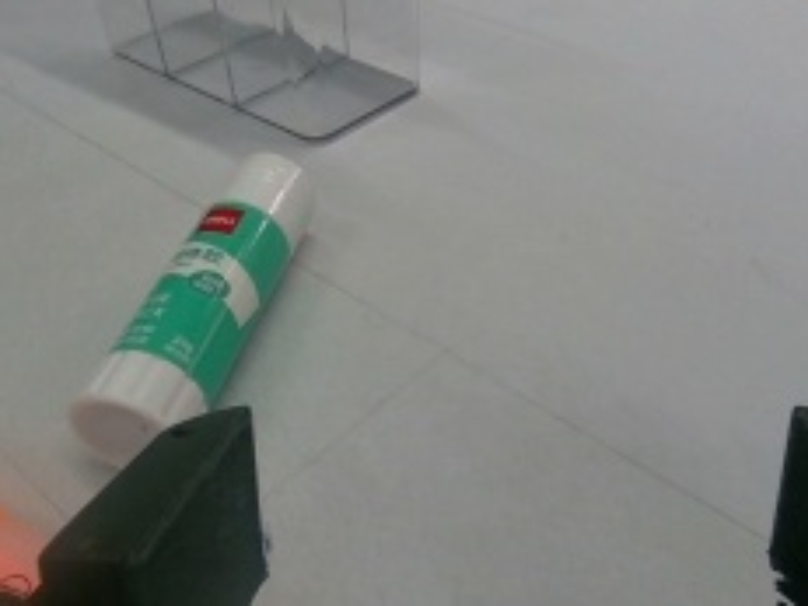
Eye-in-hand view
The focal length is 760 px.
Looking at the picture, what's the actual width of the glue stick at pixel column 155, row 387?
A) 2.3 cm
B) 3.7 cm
A) 2.3 cm
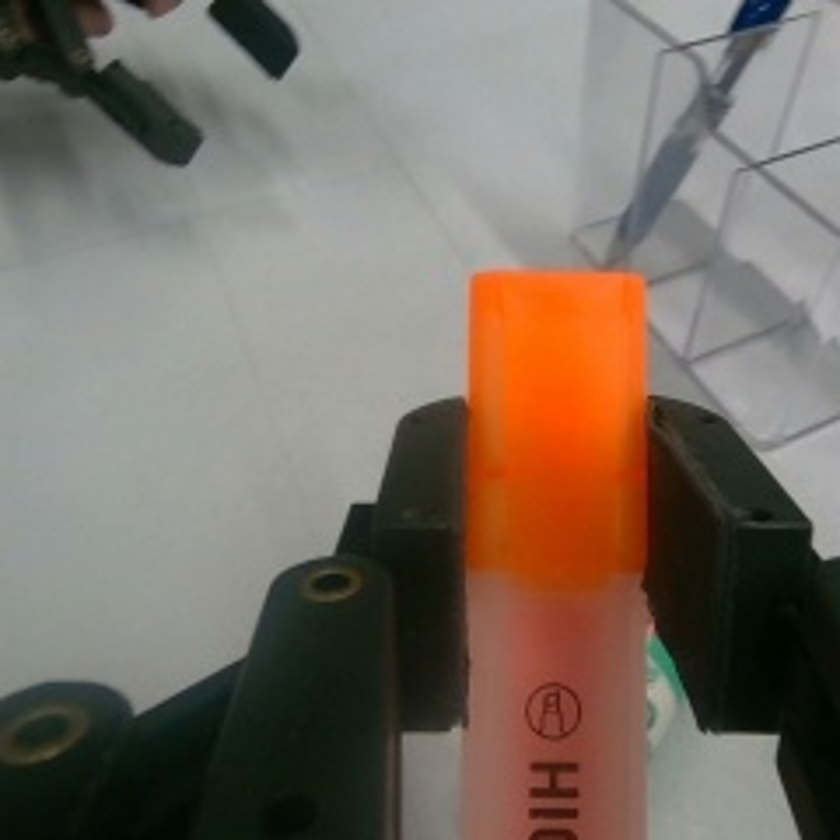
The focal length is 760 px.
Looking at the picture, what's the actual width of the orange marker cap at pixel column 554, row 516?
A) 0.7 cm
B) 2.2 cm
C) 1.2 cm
B) 2.2 cm
